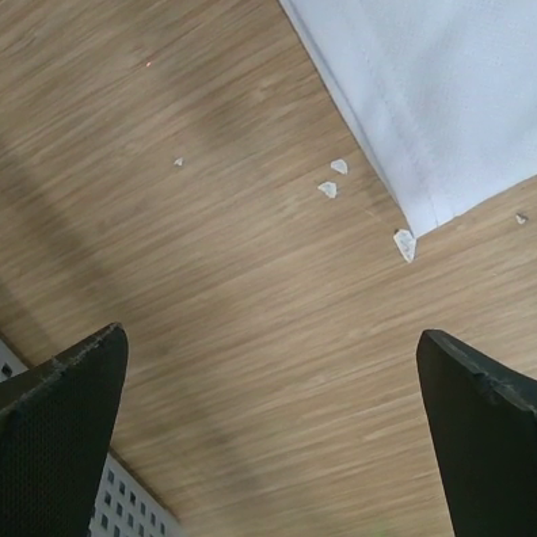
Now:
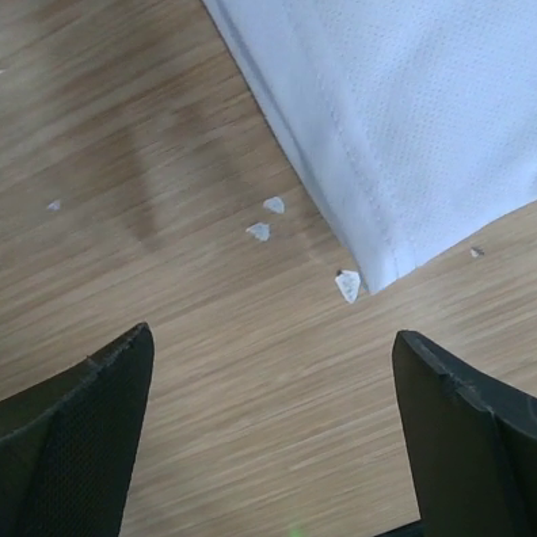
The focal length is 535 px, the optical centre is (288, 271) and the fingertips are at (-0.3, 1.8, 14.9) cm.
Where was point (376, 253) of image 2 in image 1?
[415, 200]
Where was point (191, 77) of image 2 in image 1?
[275, 63]
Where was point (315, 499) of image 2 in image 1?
[390, 480]
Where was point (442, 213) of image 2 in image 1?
[473, 167]
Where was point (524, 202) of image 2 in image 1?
out of view
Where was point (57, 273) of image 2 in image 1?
[178, 217]
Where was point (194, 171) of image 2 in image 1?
[277, 136]
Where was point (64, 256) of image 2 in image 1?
[183, 204]
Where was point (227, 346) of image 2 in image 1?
[305, 296]
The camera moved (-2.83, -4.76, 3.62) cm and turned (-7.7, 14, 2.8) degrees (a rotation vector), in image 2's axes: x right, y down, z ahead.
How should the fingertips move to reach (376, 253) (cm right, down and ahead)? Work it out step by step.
In image 1: (415, 200)
Lens distortion: small
Without the rotation = (415, 200) rotated by (7.7, -14, -2.8) degrees = (278, 125)
Parallax in y = 125 - 253 = -128 px
Pixels from centre = 125 - 271 = -146 px
Depth = (focal length · move down - pixels from centre · move ahead) / parallax = (535 · (-4.76) - (-146) · 3.62) / (-128) = (-2546.6 - (-528.52)) / (-128) = -2018.08 / (-128) = 15.8 cm
Right of the camera = (x - centre x) · depth / focal length = (376 - 288) · 15.8 / 535 = 2.6 cm
Down from the camera = (y - centre y) · depth / focal length = (253 - 271) · 15.8 / 535 = -0.5 cm
Offset = (right, down, depth) - fingertips = (2.6, -0.5, 15.8) - (-0.3, 1.8, 14.9) = (2.9, -2.3, 0.9) cm
Between the fingers? no
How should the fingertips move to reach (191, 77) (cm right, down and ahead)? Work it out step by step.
In image 1: (275, 63)
Lens distortion: small
Without the rotation = (275, 63) rotated by (7.7, -14, -2.8) degrees = (122, -32)
Parallax in y = -32 - 77 = -109 px
Pixels from centre = -32 - 271 = -303 px
Depth = (focal length · move down - pixels from centre · move ahead) / parallax = (535 · (-4.76) - (-303) · 3.62) / (-109) = (-2546.6 - (-1096.86)) / (-109) = -1449.74 / (-109) = 13.3 cm
Right of the camera = (x - centre x) · depth / focal length = (191 - 288) · 13.3 / 535 = -2.4 cm
Down from the camera = (y - centre y) · depth / focal length = (77 - 271) · 13.3 / 535 = -4.8 cm
Offset = (right, down, depth) - fingertips = (-2.4, -4.8, 13.3) - (-0.3, 1.8, 14.9) = (-2.1, -6.6, -1.6) cm
Between the fingers? no
